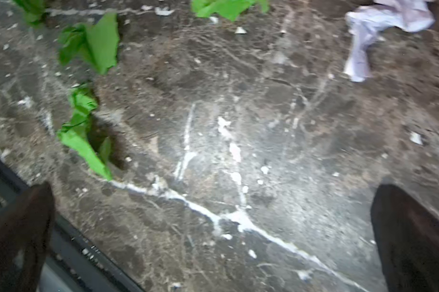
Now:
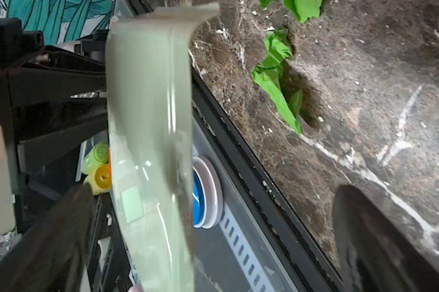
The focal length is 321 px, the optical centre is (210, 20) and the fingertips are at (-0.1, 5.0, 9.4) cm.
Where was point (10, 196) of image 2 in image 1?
out of view
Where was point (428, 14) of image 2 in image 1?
[190, 47]
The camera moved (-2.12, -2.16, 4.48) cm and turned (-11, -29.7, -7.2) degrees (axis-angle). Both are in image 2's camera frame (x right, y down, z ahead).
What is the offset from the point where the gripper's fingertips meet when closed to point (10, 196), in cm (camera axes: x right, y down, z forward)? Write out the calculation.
Match in image 1: out of view, so can't triangulate
Depth ≈ 12.1 cm
Right of the camera ≈ -7.5 cm
Down from the camera ≈ 6.2 cm
Offset = (right, down, depth) - fingertips = (-7.5, 6.2, 12.1) - (-0.1, 5.0, 9.4) = (-7.4, 1.2, 2.7) cm
Between the fingers? no
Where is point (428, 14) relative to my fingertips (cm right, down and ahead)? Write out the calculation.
Match in image 1: (190, 47)
Lens distortion: small
Corrected for the turn = (190, 47) rotated by (11, 29.7, 7.2) degrees = (368, -8)
Parallax in x = 368 - 428 = -60 px
Pixels from centre = 368 - 210 = 158 px
Depth = (focal length · move right - pixels from centre · move ahead) / parallax = (321 · (-2.12) - 158 · 4.48) / (-60) = (-680.52 - 707.84) / (-60) = -1388.36 / (-60) = 23.1 cm
Right of the camera = (x - centre x) · depth / focal length = (428 - 210) · 23.1 / 321 = 15.7 cm
Down from the camera = (y - centre y) · depth / focal length = (14 - 20) · 23.1 / 321 = -0.4 cm
Offset = (right, down, depth) - fingertips = (15.7, -0.4, 23.1) - (-0.1, 5.0, 9.4) = (15.8, -5.4, 13.7) cm
Between the fingers? no
